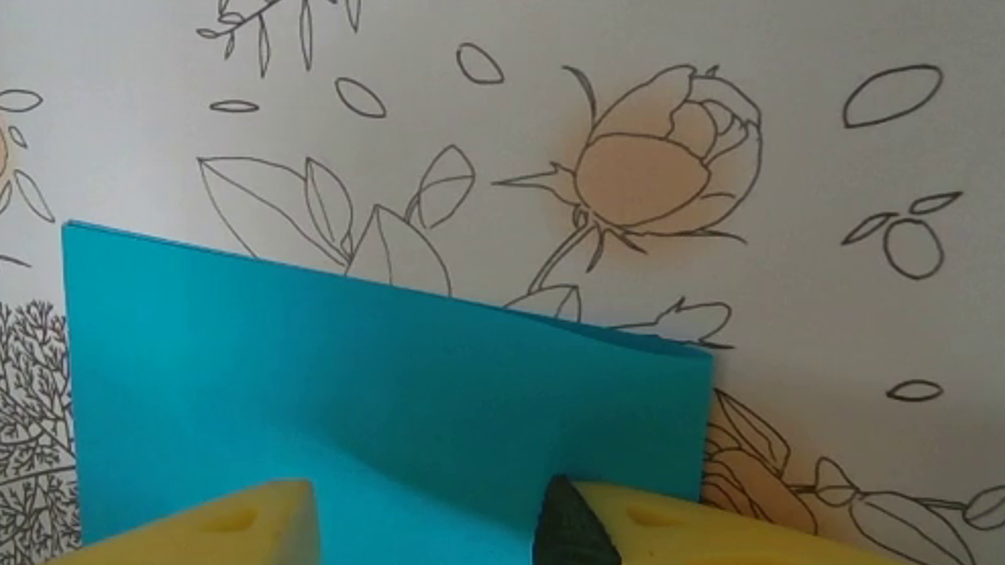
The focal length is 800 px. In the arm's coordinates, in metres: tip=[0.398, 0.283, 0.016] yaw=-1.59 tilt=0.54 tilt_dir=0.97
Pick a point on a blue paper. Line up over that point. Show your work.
Blue paper: at (229, 372)
Where the gripper would land: (461, 494)
Gap right in the image ≈ -0.034 m
Gap up in the image ≈ 0.010 m
Image right, in the arm's axes = (cos(yaw), sin(yaw)) = (cos(-1.59), sin(-1.59)) = (-0.019, -1.000)
Image up, in the arm's axes = (-sin(yaw), cos(yaw)) = (1.000, -0.019)
Move = gap right × image right + gap up × image up = -0.034 × (-0.019, -1.000) + 0.010 × (1.000, -0.019) = (0.011, 0.034) m
Target = tip + move = (0.398, 0.283) + (0.011, 0.034) = (0.409, 0.317) m
Distance to move = √(0.011² + 0.034²) = 0.036 m
Lined up already (within 0.02 m)? 0.036 ≥ 0.02, so no
